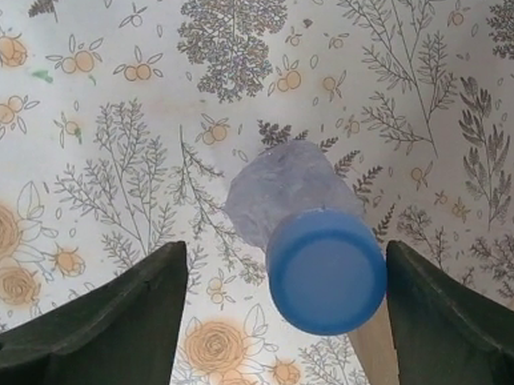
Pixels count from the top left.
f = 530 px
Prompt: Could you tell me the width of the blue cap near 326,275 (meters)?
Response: 0.031 m or so.

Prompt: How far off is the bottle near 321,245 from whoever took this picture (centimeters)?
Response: Roughly 13.9 cm from the viewpoint.

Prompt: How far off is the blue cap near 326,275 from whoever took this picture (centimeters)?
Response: Roughly 14.0 cm.

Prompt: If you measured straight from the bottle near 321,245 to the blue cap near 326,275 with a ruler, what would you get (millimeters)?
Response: Estimated: 8 mm.

